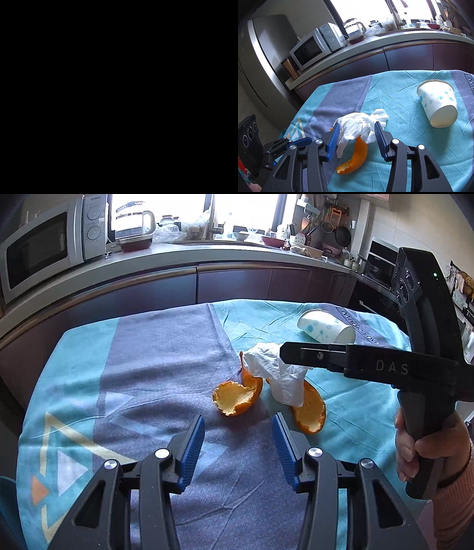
Find the distance between the cloth @ x=400, y=103 and the camera. Tell me briefly. Answer: Roughly 173 millimeters.
depth of pixel x=404, y=104
Tell me briefly. Answer: 167 millimeters or so.
Which is more close to camera, pixel x=284, y=124 or pixel x=430, y=105? Tell me briefly. Answer: Pixel x=430, y=105, it seems.
How far is the cloth @ x=400, y=103 located from pixel x=318, y=117? Tell me briefly. Answer: About 221 millimeters, straight-line.
